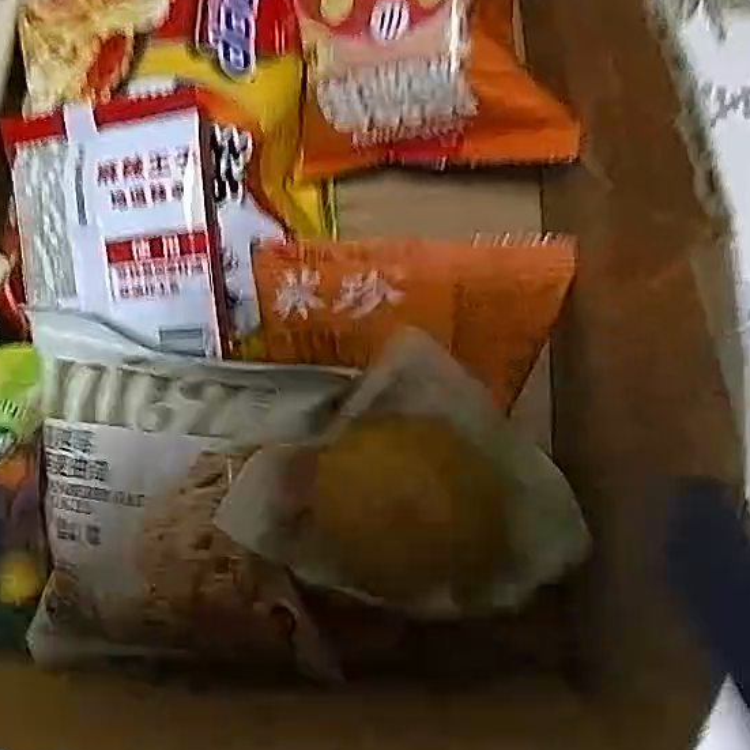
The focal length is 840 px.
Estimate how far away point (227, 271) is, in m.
0.217
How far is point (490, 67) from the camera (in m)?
0.202
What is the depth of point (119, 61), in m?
0.231
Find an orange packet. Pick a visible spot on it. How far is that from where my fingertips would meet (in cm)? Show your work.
Where the fingertips would meet: at (344, 484), depth: about 12.9 cm
Orange packet: at (487, 300), depth: about 20.7 cm
Forward = object depth - fingertip depth = 20.7 - 12.9 = 7.8 cm
Right of the fingertips: about 3.6 cm
Down from the fingertips: about -2.5 cm
Total distance = sqrt(forward^2 + right^2 + down^2) = sqrt(7.8^2 + 3.6^2 + (-2.5)^2) = 8.9 cm
